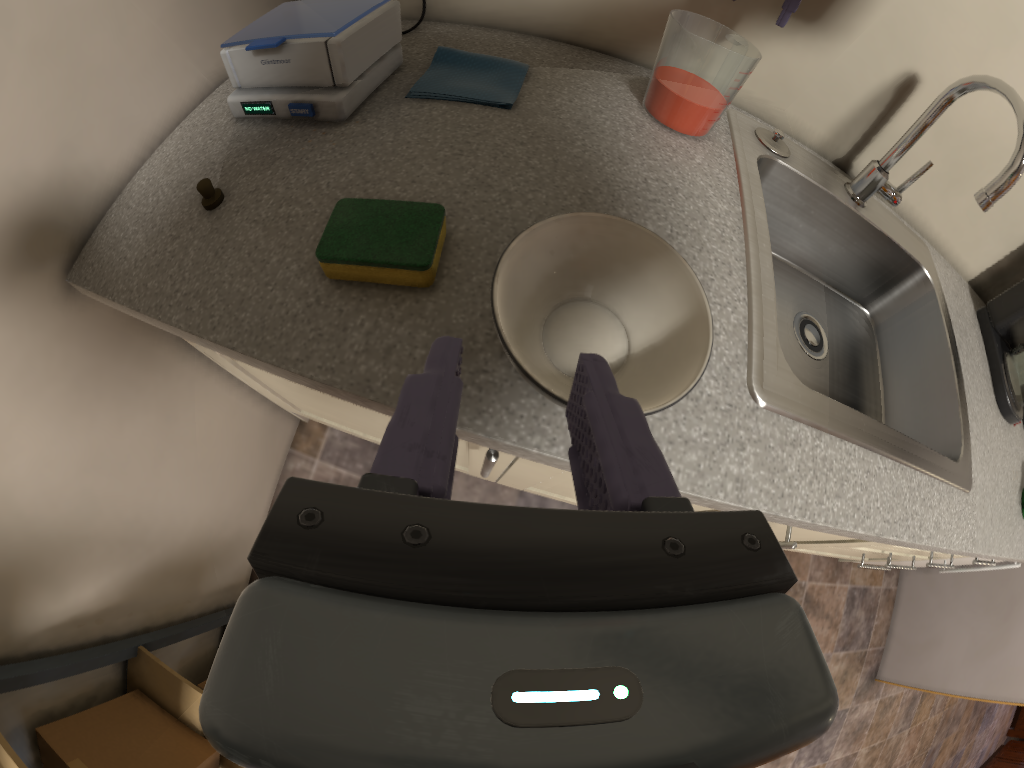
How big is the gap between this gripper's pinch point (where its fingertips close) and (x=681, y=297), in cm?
18.1

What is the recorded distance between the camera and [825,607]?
1097 millimetres

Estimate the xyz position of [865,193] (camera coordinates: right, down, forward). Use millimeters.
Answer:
(579, -312, 428)

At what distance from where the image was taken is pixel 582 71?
0.449 metres

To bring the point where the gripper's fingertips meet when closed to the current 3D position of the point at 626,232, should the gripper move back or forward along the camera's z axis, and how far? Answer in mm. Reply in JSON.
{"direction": "forward", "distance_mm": 121}

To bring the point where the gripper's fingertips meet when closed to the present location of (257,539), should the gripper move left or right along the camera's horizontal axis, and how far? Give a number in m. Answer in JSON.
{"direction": "left", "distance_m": 0.042}

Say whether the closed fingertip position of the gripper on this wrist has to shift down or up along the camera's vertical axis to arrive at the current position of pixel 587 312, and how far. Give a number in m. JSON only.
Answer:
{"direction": "up", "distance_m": 0.053}

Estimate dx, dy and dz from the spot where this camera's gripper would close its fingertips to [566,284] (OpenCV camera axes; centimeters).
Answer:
(4.0, -7.4, 14.9)

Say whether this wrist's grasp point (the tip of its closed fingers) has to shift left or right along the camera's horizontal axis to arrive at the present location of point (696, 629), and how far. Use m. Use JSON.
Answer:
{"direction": "right", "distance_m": 0.025}

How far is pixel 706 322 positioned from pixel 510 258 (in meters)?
0.139

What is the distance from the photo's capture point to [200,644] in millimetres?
696

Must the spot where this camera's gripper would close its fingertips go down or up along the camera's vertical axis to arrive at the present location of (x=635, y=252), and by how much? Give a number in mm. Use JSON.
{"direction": "up", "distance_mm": 96}

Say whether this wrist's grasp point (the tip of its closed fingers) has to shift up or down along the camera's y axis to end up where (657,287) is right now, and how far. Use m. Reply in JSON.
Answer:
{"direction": "up", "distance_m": 0.071}

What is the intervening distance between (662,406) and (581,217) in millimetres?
143

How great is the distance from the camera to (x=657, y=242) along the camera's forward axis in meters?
0.268

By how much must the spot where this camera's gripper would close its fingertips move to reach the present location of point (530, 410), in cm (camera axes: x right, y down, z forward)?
(1.1, 2.1, 13.3)

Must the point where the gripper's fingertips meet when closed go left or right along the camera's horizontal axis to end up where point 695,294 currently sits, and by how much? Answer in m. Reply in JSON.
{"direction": "right", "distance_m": 0.128}

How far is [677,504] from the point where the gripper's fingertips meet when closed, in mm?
85

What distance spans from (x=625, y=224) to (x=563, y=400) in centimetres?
14.4

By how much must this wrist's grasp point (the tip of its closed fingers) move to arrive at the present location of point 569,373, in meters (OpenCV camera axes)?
(0.040, -0.005, 0.136)
